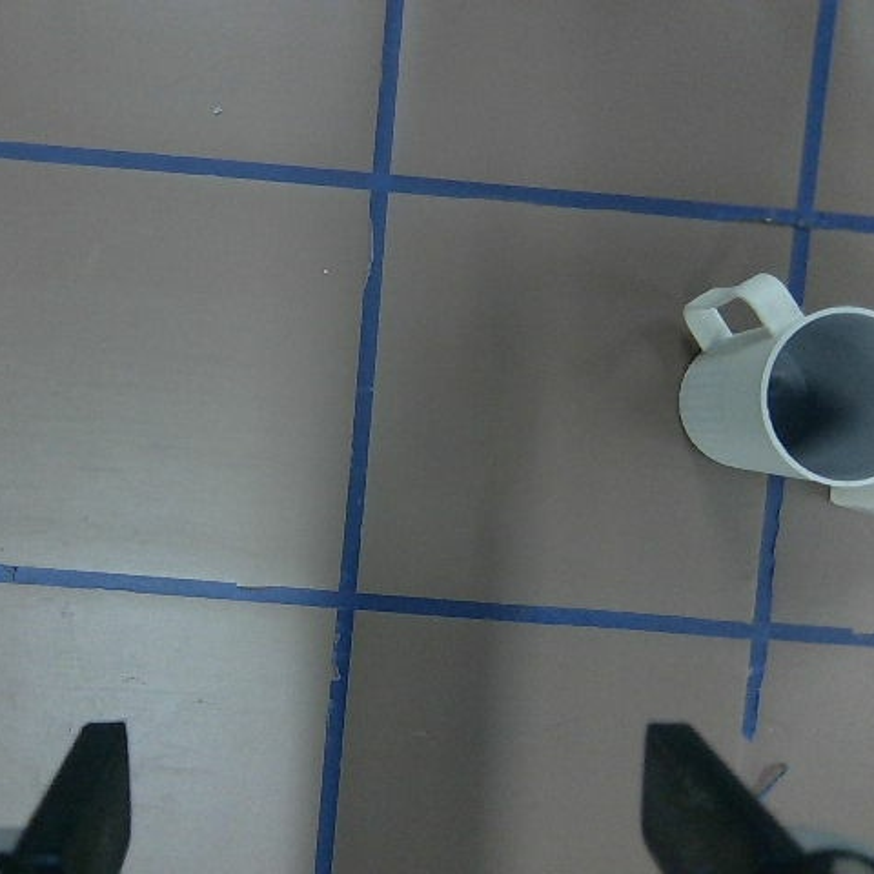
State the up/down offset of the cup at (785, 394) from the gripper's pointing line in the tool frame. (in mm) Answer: Target offset 47 mm up.
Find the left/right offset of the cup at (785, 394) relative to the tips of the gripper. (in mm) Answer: Should be 255 mm to the right.
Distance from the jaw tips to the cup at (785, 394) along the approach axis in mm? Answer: The cup at (785, 394) is 333 mm ahead.
